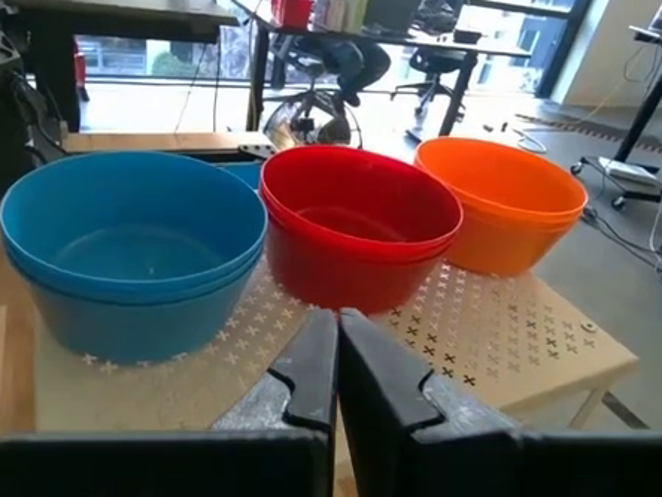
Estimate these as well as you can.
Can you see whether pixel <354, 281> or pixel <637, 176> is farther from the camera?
pixel <637, 176>

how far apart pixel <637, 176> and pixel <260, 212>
3616 millimetres

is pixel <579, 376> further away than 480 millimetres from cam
nope

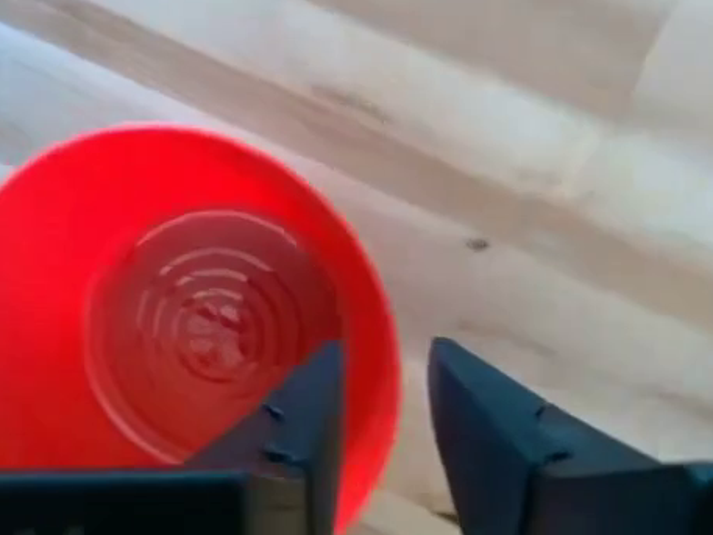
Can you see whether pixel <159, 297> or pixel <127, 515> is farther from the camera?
pixel <159, 297>

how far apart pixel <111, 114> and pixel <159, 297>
62 millimetres

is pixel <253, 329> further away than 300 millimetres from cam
nope

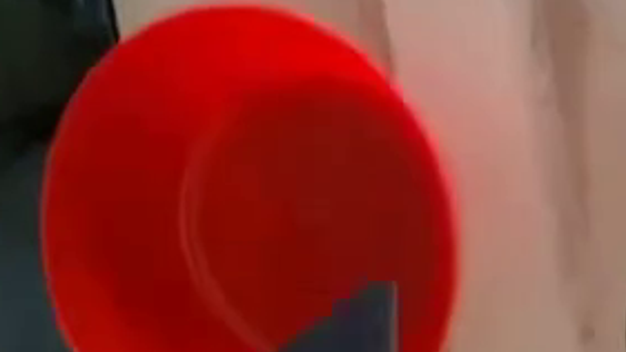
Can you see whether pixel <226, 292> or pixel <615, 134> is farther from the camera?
pixel <226, 292>

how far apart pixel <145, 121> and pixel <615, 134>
134 millimetres

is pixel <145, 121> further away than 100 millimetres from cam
yep

